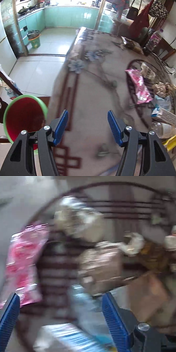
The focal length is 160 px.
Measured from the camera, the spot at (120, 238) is 293 mm away.
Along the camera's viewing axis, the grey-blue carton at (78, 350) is 160 mm out.
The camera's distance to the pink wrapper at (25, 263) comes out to 251 mm.
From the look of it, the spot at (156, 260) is 247 mm from the camera.
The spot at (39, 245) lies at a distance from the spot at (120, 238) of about 147 mm.
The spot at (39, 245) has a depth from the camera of 268 mm.
